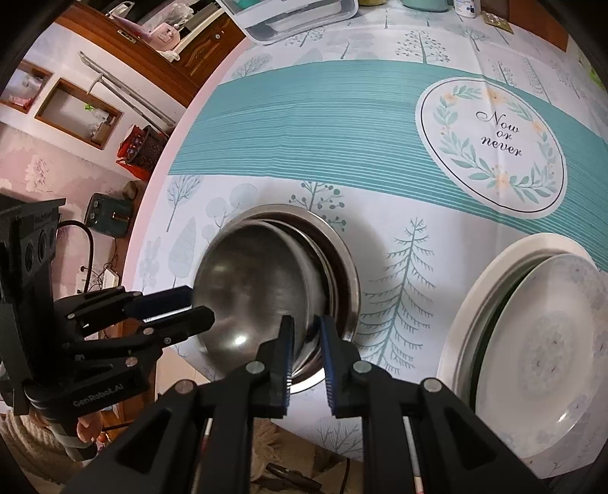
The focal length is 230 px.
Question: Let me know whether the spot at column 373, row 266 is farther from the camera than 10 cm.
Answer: Yes

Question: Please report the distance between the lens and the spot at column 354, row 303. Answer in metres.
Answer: 0.142 m, roughly.

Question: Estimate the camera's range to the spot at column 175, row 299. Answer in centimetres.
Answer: About 16.0 cm from the camera.

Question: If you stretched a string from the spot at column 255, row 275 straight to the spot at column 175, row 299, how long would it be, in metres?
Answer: I get 0.070 m.

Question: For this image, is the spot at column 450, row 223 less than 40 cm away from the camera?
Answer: Yes

